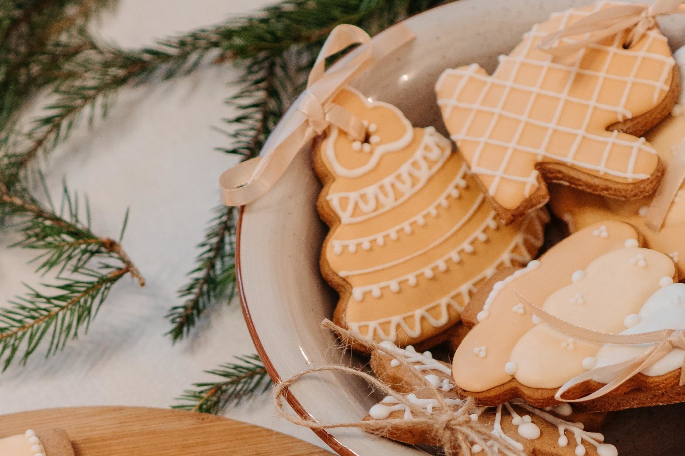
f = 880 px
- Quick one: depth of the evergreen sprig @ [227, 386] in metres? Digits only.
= 0.355
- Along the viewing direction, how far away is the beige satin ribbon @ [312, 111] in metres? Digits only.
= 0.309
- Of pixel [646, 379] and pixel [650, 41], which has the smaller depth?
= pixel [646, 379]
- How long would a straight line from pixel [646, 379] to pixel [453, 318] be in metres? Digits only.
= 0.072
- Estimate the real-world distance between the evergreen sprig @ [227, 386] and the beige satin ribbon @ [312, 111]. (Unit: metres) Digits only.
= 0.120
